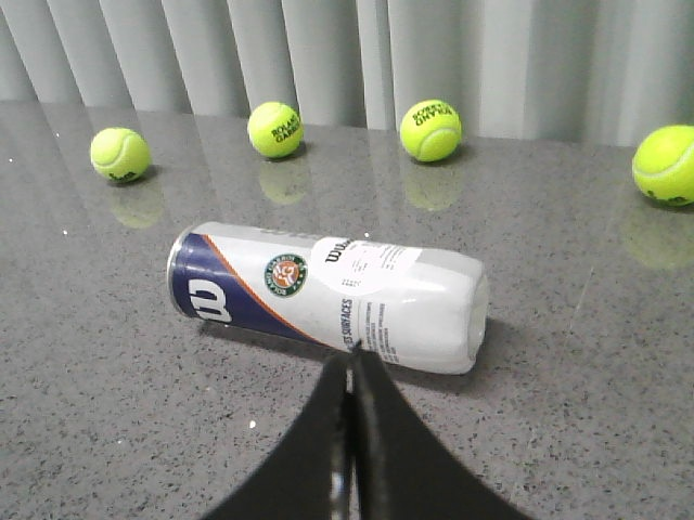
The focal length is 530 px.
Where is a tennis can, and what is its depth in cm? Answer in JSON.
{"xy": [413, 303], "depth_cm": 30.1}
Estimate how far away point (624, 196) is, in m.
0.49
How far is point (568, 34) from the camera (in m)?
0.58
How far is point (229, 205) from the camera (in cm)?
58.8
